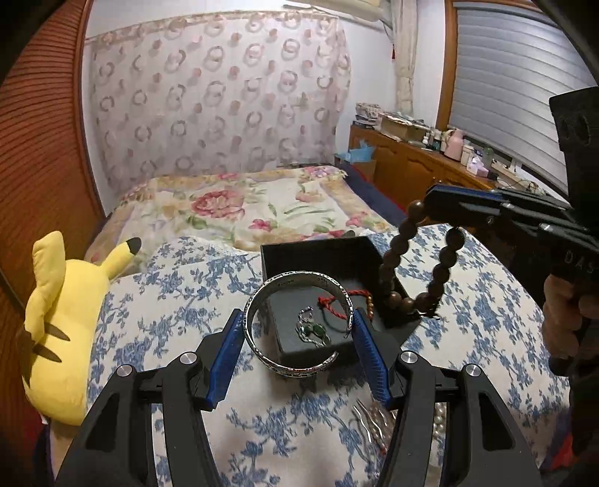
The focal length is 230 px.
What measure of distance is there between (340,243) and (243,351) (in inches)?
6.29

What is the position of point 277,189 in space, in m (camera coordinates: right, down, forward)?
(-0.111, -0.339, 1.165)

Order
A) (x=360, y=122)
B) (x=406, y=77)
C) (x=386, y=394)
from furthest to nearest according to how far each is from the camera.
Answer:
(x=360, y=122), (x=406, y=77), (x=386, y=394)

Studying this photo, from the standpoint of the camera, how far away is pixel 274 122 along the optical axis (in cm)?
177.9

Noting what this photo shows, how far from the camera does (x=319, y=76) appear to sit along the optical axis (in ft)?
5.21

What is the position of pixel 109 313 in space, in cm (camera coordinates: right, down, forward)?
(-24.5, 7.6, 21.4)

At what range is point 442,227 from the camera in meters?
0.42

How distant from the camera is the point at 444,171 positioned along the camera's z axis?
122.3 cm

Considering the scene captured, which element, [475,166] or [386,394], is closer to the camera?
[386,394]

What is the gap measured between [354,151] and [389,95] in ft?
2.82

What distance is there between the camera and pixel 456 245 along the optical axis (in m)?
0.12

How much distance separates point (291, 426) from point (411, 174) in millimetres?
1748

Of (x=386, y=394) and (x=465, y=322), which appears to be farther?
(x=465, y=322)

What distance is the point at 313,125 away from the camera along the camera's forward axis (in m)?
1.89

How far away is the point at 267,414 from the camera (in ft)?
0.53

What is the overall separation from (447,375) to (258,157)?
2135mm

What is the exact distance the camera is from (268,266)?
25.5cm

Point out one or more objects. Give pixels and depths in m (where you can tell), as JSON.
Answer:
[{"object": "red cord", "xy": [331, 305]}, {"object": "black box", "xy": [321, 251], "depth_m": 0.264}, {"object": "wooden bead bracelet", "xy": [420, 262]}, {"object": "green-stoned pendant", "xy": [312, 331], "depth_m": 0.230}]
